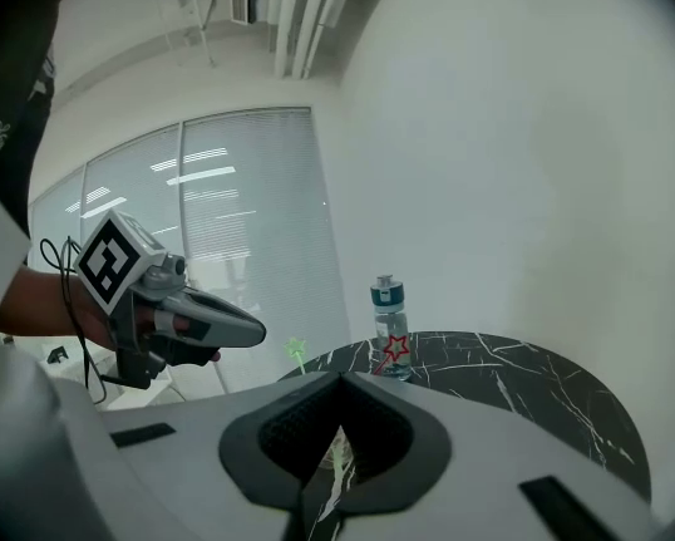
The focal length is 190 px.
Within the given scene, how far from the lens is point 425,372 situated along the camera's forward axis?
1.341ft

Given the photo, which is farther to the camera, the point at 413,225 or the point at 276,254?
the point at 276,254

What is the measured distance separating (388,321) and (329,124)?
5.500ft

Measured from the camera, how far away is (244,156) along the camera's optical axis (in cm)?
129.2

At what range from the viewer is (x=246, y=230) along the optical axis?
130.8 cm

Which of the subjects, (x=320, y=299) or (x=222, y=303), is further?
(x=320, y=299)

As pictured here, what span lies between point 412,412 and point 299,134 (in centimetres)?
185.4

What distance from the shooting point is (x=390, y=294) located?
357mm

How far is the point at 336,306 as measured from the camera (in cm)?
151.3

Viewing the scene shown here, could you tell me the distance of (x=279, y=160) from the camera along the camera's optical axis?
137.4cm

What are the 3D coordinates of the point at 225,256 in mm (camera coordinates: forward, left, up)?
(1262, 812, 105)

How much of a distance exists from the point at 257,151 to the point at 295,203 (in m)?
0.544

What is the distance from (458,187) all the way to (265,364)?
5.351 ft

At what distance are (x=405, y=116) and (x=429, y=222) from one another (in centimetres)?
53.8

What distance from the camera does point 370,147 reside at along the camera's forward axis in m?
1.011

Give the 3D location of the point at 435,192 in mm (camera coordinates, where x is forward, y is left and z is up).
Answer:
(693, -401, 324)

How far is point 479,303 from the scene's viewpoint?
1.908 feet

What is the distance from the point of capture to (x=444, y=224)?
68.5 cm

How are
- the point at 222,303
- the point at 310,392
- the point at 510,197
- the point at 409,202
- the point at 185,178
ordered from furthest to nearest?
1. the point at 185,178
2. the point at 409,202
3. the point at 510,197
4. the point at 222,303
5. the point at 310,392

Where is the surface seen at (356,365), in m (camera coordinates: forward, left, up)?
(0.507, -0.055, -0.276)

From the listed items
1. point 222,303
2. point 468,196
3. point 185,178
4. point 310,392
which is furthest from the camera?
point 185,178

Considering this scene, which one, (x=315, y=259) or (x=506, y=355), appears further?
(x=315, y=259)

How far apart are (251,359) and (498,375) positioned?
1.500m
